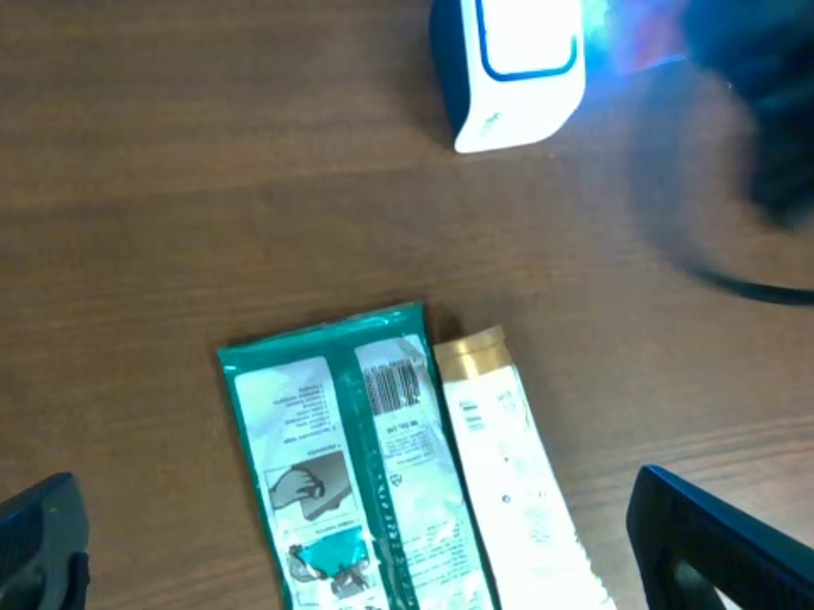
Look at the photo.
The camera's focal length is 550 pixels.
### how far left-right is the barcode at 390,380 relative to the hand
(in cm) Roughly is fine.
Right: 2 cm.

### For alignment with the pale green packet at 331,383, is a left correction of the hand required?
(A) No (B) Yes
(B) Yes

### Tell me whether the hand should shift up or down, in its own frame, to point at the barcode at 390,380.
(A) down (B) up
(A) down

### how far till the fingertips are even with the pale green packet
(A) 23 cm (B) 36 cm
(A) 23 cm

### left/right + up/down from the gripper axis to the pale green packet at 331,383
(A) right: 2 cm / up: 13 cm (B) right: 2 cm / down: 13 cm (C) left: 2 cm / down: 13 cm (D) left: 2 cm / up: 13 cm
(C) left: 2 cm / down: 13 cm

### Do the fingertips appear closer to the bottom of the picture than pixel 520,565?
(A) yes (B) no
(B) no

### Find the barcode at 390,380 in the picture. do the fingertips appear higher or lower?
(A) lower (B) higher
(A) lower

